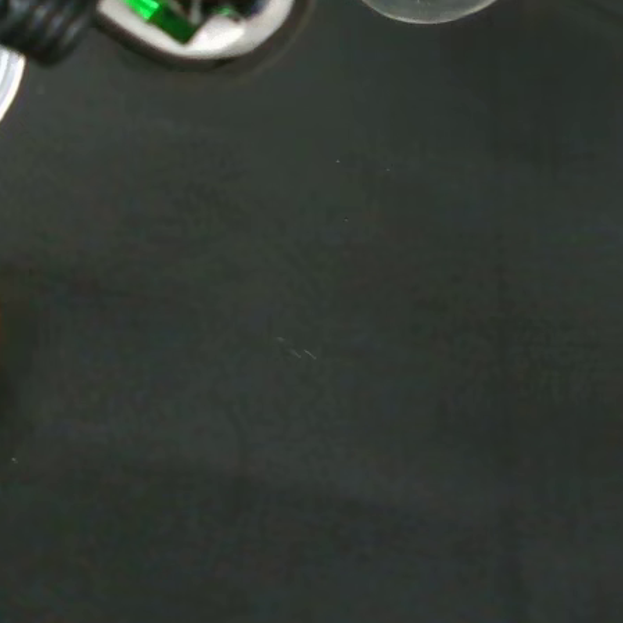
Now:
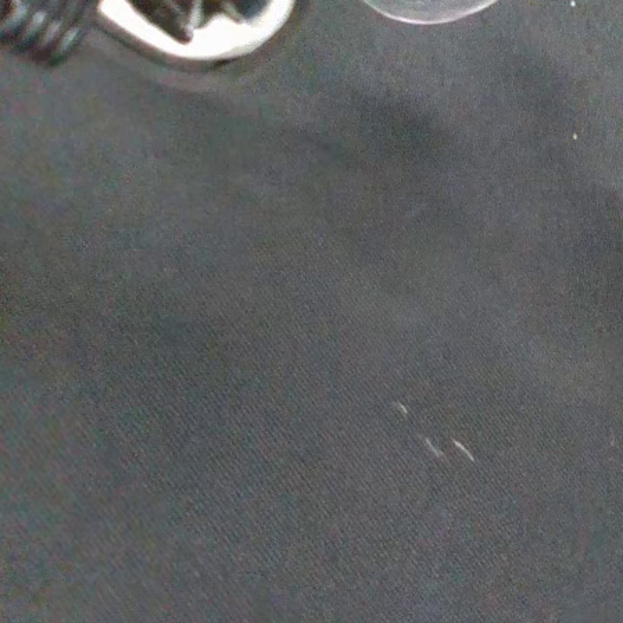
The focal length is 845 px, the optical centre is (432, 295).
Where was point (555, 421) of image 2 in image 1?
[355, 338]
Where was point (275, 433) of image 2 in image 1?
[228, 347]
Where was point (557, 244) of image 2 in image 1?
[347, 265]
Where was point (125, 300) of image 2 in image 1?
[155, 297]
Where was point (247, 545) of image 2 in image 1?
[223, 389]
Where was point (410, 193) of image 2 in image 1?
[273, 247]
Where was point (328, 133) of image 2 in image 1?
[232, 225]
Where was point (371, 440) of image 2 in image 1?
[270, 348]
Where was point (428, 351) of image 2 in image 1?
[291, 312]
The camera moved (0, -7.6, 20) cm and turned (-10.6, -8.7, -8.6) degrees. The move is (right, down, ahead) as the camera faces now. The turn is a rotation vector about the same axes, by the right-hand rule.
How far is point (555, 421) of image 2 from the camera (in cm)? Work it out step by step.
Match in image 1: (355, 338)
Lens distortion: small
Corrected for the turn = (355, 338) rotated by (10.6, 8.7, 8.6) degrees = (490, 179)
Shift in y = 179 − 421 = -242 px
Pixels from centre = 179 − 295 = -116 px
Depth = (focal length × move down − pixels from centre × move ahead) / shift = (845 × (-7.6) − (-116) × 20) / (-242) = (-6422 − (-2320)) / (-242) = -4102 / (-242) = 17.0 cm
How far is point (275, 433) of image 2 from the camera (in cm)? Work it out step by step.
Match in image 1: (228, 347)
Lens distortion: small
Corrected for the turn = (228, 347) rotated by (10.6, 8.7, 8.6) degrees = (365, 170)
Shift in y = 170 − 433 = -263 px
Pixels from centre = 170 − 295 = -125 px
Depth = (focal length × move down − pixels from centre × move ahead) / shift = (845 × (-7.6) − (-125) × 20) / (-263) = (-6422 − (-2500)) / (-263) = -3922 / (-263) = 14.9 cm
